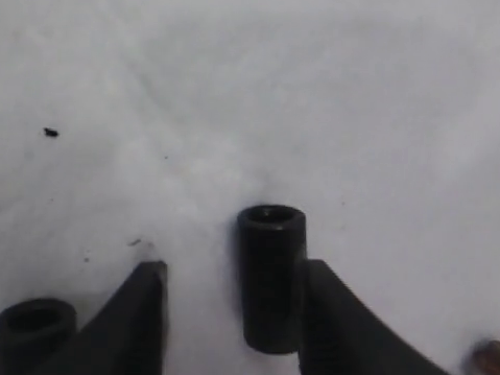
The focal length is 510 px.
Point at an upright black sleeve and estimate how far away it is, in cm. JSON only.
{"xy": [271, 274], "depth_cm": 12.8}
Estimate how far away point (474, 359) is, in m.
0.18
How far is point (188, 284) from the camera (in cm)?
13.3
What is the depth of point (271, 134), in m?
0.13
